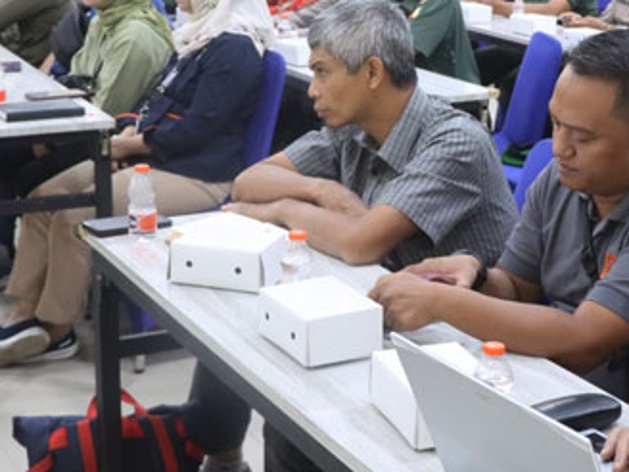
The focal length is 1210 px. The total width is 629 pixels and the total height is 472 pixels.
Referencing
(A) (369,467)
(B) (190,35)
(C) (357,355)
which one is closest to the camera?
(A) (369,467)

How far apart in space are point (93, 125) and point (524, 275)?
159cm

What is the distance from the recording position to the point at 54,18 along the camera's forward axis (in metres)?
5.14

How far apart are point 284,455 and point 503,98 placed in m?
4.09

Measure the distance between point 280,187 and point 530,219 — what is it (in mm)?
629

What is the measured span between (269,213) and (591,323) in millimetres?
829

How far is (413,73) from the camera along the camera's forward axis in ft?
8.05

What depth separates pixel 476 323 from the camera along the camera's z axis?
1806mm

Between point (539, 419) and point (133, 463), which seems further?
point (133, 463)

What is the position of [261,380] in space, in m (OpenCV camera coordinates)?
(-0.07, 0.21, 1.77)

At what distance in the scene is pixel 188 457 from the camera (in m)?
2.53

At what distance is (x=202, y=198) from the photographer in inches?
140

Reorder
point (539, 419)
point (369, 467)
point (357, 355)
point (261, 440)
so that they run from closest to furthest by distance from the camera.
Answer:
point (539, 419), point (369, 467), point (357, 355), point (261, 440)

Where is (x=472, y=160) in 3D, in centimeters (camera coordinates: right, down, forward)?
(31, -15, 234)

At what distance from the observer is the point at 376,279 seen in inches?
83.6

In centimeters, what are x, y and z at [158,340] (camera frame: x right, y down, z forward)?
(-30, 20, 242)

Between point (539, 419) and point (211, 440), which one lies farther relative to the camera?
point (211, 440)

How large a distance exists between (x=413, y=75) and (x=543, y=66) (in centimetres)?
184

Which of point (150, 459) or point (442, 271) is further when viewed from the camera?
point (150, 459)

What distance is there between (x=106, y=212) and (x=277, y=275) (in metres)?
1.36

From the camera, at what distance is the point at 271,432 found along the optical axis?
228 centimetres

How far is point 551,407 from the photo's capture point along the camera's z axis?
1542mm

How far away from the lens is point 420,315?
187 cm
